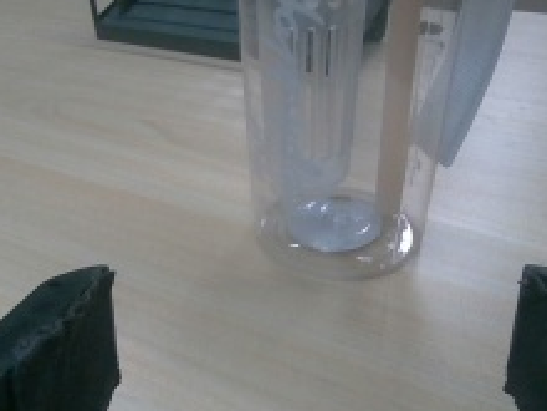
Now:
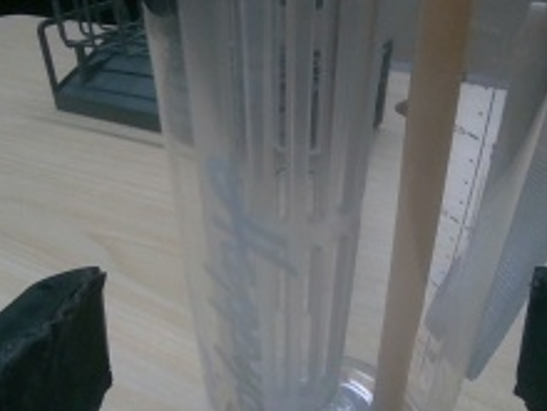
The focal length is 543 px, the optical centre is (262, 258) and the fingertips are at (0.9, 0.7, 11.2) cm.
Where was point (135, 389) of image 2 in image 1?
[192, 209]
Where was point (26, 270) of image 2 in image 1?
[91, 143]
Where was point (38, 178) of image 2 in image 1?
[90, 85]
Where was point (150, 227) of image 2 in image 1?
[190, 115]
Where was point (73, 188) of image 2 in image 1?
[121, 91]
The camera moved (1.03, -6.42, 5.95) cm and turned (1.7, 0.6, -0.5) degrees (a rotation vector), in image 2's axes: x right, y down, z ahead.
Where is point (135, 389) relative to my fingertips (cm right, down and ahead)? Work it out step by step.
Same point in image 1: (192, 209)
Lens distortion: small
Corrected for the turn = (192, 209) rotated by (-1.7, -0.6, 0.5) degrees = (187, 225)
Shift in y = 225 - 389 = -164 px
Pixels from centre = 225 - 258 = -33 px
Depth = (focal length * move down - pixels from centre * move ahead) / shift = (543 * (-6.42) - (-33) * 5.95) / (-164) = (-3486.06 - (-196.35)) / (-164) = -3289.71 / (-164) = 20.1 cm
Right of the camera = (x - centre x) * depth / focal length = (135 - 262) * 20.1 / 543 = -4.7 cm
Down from the camera = (y - centre y) * depth / focal length = (389 - 258) * 20.1 / 543 = 4.8 cm
From the fingertips = (right, down, depth) - fingertips = (-4.7, 4.8, 20.1) - (0.9, 0.7, 11.2) = (-5.6, 4.1, 8.9) cm
Between the fingers? no
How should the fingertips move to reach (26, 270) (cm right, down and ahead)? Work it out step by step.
Same point in image 1: (91, 143)
Lens distortion: small
Corrected for the turn = (91, 143) rotated by (-1.7, -0.6, 0.5) degrees = (87, 158)
Shift in y = 158 - 270 = -112 px
Pixels from centre = 158 - 258 = -100 px
Depth = (focal length * move down - pixels from centre * move ahead) / shift = (543 * (-6.42) - (-100) * 5.95) / (-112) = (-3486.06 - (-595)) / (-112) = -2891.06 / (-112) = 25.8 cm
Right of the camera = (x - centre x) * depth / focal length = (26 - 262) * 25.8 / 543 = -11.2 cm
Down from the camera = (y - centre y) * depth / focal length = (270 - 258) * 25.8 / 543 = 0.6 cm
From the fingertips = (right, down, depth) - fingertips = (-11.2, 0.6, 25.8) - (0.9, 0.7, 11.2) = (-12.1, -0.1, 14.6) cm
Between the fingers? no
